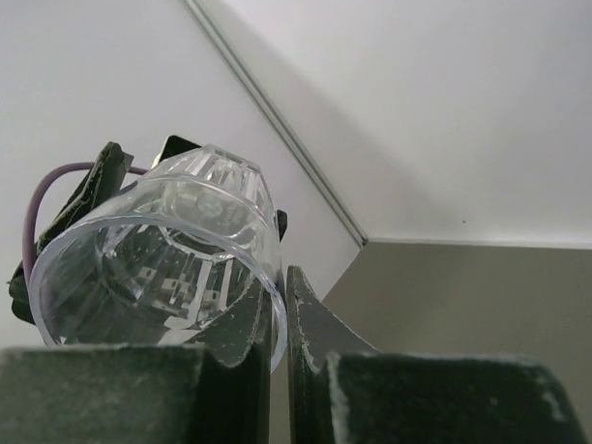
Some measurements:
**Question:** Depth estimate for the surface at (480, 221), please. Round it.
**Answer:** 78 cm

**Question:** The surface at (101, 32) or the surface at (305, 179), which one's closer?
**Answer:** the surface at (101, 32)

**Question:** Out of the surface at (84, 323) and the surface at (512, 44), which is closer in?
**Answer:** the surface at (84, 323)

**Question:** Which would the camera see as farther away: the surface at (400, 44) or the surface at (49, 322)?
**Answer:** the surface at (400, 44)

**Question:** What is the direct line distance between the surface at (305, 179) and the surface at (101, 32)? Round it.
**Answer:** 56 cm

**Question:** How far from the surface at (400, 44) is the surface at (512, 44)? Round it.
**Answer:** 17 cm

